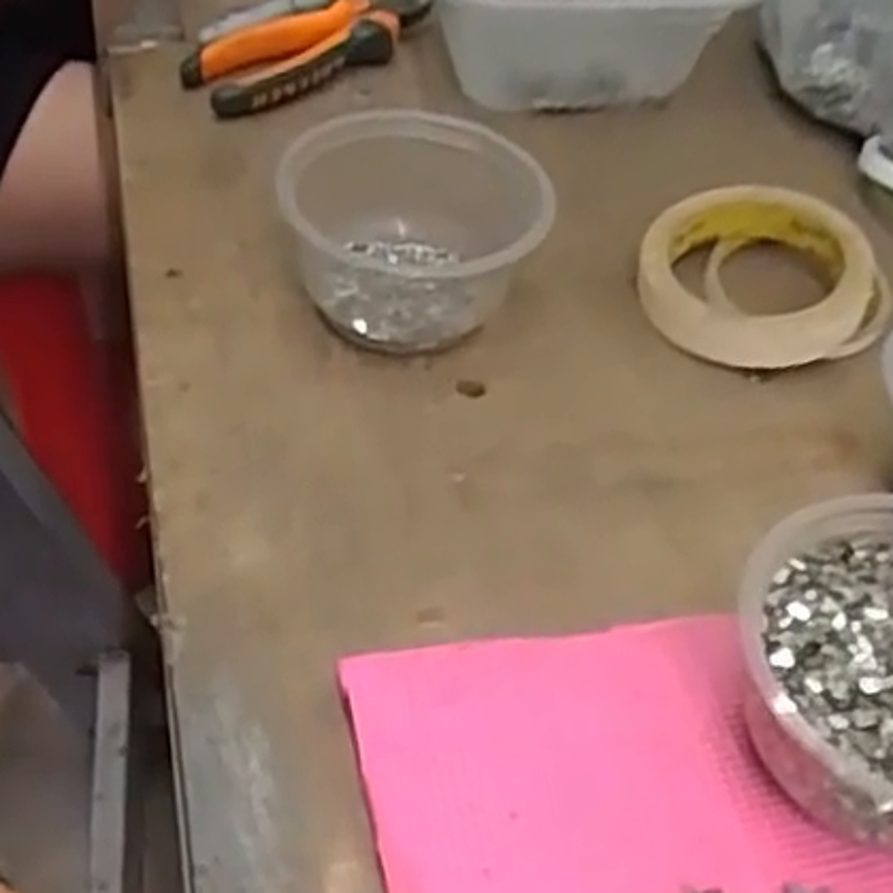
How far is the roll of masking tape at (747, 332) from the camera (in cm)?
58.9
